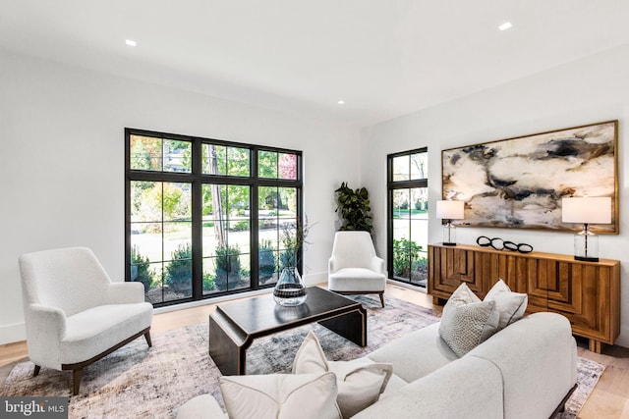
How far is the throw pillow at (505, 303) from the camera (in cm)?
166.8
